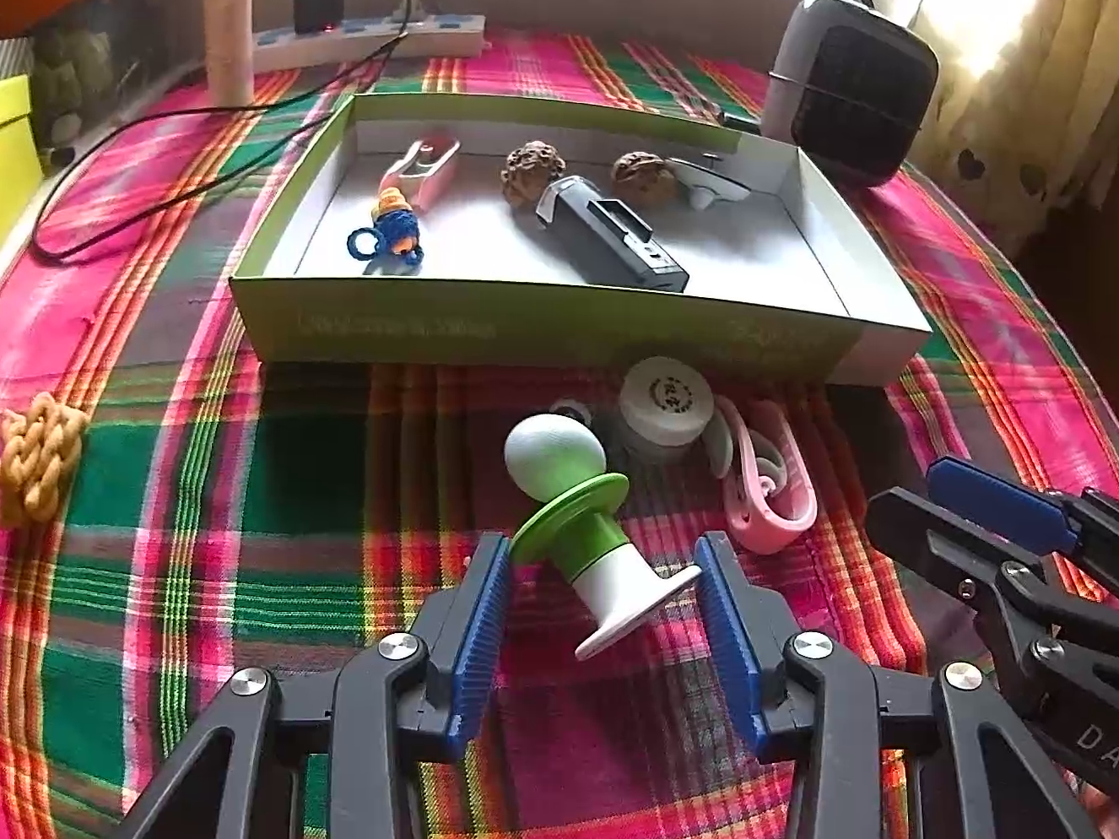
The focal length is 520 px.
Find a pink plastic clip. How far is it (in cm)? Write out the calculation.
Position in the image: (755, 462)
Edge pixels: (722, 480), (802, 459)
Size in the image = √((802 - 722)² + (480 - 459)²) = 83 px
Physical size ≈ 2.5 cm
Distance = focal length · physical size / size in the image = 520 · 2.5 / 83 = 15.7 cm
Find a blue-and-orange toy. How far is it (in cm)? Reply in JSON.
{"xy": [394, 230], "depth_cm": 16.9}
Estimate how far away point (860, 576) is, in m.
0.144
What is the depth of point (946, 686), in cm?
6.0
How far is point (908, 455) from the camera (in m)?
0.180
